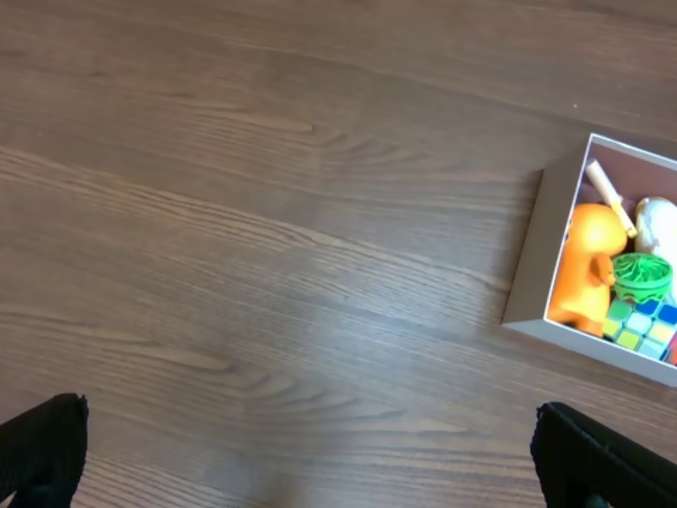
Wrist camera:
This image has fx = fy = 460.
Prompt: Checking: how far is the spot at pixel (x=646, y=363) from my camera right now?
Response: 42.9 cm

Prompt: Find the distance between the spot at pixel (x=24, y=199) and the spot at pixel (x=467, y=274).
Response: 50.0 cm

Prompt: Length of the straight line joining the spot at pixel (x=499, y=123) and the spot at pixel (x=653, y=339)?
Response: 28.0 cm

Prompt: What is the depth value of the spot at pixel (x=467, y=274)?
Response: 51.2 cm

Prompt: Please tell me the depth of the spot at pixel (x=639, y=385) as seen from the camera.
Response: 50.0 cm

